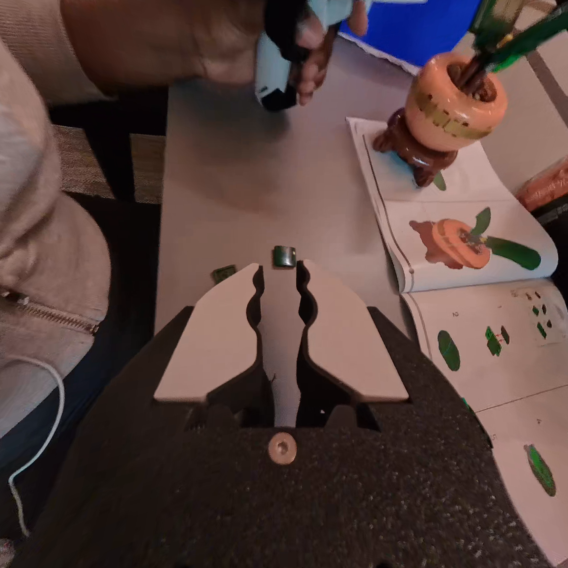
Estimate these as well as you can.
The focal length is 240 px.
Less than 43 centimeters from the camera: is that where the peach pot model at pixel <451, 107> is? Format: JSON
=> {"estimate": true}
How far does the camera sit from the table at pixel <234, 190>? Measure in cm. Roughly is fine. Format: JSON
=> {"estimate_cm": 20}
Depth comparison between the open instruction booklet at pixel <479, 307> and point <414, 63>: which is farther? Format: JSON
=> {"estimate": "point <414, 63>"}
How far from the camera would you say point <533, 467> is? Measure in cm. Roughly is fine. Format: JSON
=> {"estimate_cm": 18}
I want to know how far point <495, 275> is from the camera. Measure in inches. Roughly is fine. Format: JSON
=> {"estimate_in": 9}
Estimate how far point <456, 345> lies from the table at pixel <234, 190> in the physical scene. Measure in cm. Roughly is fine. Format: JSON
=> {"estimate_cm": 22}
